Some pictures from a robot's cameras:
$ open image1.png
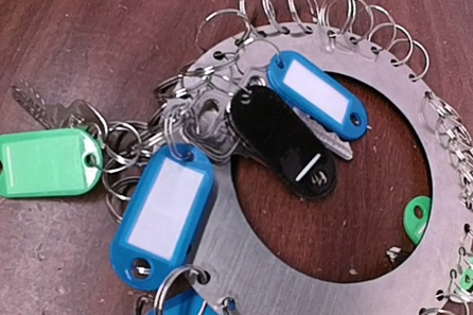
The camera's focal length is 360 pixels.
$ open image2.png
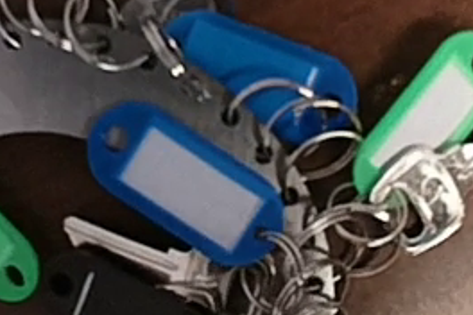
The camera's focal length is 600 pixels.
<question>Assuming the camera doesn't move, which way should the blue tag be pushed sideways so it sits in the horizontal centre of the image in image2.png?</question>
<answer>Right.</answer>
